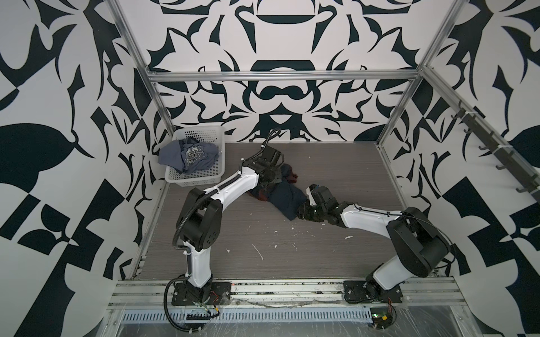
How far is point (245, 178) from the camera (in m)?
0.62
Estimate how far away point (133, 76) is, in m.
0.89
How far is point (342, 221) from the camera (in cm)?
66.4
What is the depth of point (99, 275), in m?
0.71
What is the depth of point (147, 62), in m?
0.92
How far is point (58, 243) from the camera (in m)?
0.56
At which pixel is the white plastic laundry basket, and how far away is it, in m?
(215, 135), 1.202 m
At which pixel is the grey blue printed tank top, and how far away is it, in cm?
(178, 154), 103.0 cm
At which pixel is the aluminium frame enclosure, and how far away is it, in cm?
(150, 76), 94.1 cm
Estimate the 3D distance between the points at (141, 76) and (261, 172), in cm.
72.8
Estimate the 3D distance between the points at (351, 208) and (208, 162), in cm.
73.5
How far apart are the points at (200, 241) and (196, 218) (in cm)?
5.7
